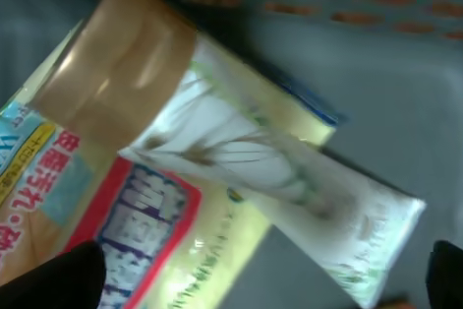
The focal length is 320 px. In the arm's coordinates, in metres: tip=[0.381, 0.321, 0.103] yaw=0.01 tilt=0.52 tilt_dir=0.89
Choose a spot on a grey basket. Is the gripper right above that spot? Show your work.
Grey basket: at (456, 97)
Where the gripper would land: (213, 208)
Gap right in the picture ≈ 0.168 m
Gap up in the picture ≈ 0.060 m
Picture right, in the arm's axes = (cos(yaw), sin(yaw)) = (cos(0.01), sin(0.01)) = (1.000, 0.010)
Picture up, in the arm's axes = (-sin(yaw), cos(yaw)) = (-0.010, 1.000)
Move = gap right × picture right + gap up × picture up = 0.168 × (1.000, 0.010) + 0.060 × (-0.010, 1.000) = (0.167, 0.062) m
Goal = tip + move = (0.381, 0.321) + (0.167, 0.062) = (0.548, 0.383) m
Distance to move = √(0.167² + 0.062²) = 0.178 m
Lined up (within 0.02 m)? 0.178 ≥ 0.02, so no
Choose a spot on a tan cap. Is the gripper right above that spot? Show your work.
Tan cap: at (122, 65)
Where the gripper would land: (213, 208)
Gap right in the picture ≈ -0.037 m
Gap up in the picture ≈ 0.057 m
Picture right, in the arm's axes = (cos(yaw), sin(yaw)) = (cos(0.01), sin(0.01)) = (1.000, 0.010)
Picture up, in the arm's axes = (-sin(yaw), cos(yaw)) = (-0.010, 1.000)
Move = gap right × picture right + gap up × picture up = -0.037 × (1.000, 0.010) + 0.057 × (-0.010, 1.000) = (-0.038, 0.057) m
Goal = tip + move = (0.381, 0.321) + (-0.038, 0.057) = (0.343, 0.378) m
Distance to move = √((-0.038)² + 0.057²) = 0.069 m
Lined up (within 0.02 m)? 0.069 ≥ 0.02, so no
